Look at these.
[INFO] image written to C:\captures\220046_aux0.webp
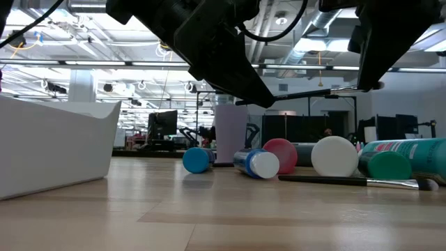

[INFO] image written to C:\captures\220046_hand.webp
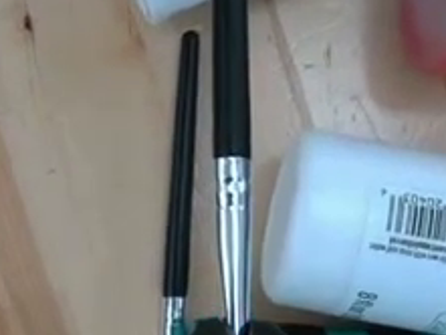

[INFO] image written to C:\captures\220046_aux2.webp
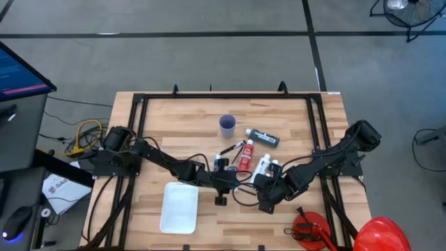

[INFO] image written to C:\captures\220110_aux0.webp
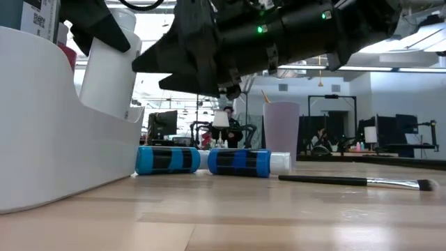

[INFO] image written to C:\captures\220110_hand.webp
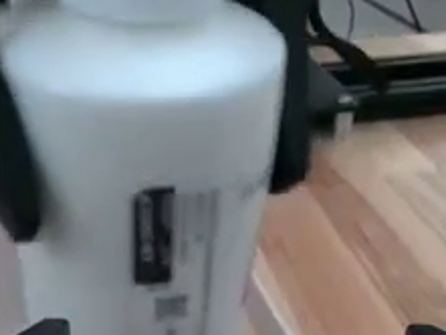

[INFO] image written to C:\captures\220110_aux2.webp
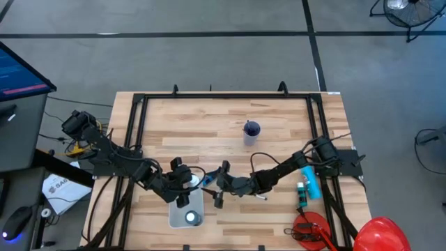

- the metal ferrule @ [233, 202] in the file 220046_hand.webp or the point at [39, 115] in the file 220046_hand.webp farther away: the point at [39, 115] in the file 220046_hand.webp
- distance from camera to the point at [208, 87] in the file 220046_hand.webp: 212 millimeters
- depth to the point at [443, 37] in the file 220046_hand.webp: 186 millimeters
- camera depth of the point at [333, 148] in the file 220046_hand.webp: 171 millimeters
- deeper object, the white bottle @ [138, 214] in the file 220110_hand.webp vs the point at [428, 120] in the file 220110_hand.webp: the point at [428, 120] in the file 220110_hand.webp
